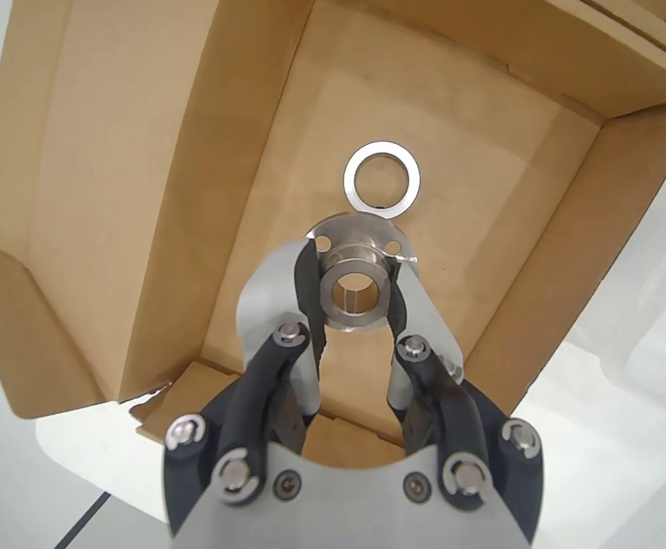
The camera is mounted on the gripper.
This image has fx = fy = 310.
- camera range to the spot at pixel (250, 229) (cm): 23.7
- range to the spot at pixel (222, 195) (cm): 21.0
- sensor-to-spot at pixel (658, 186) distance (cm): 12.6
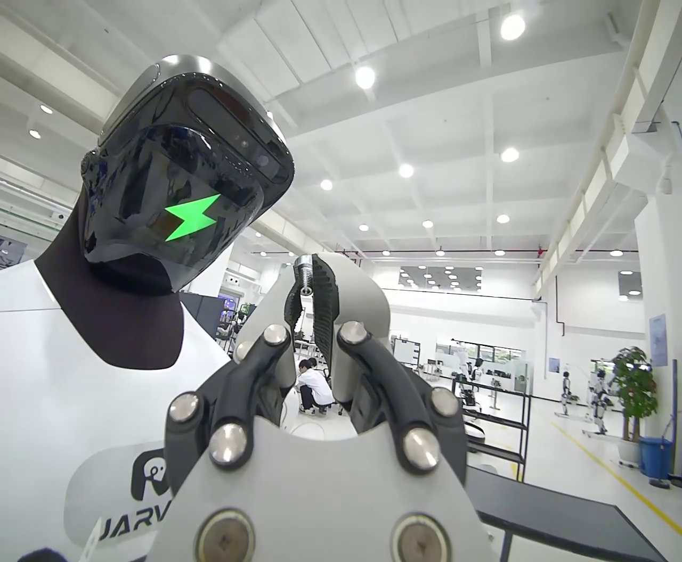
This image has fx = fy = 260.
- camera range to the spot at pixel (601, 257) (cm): 520.7
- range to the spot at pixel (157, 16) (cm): 298.6
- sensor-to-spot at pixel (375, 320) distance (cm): 9.5
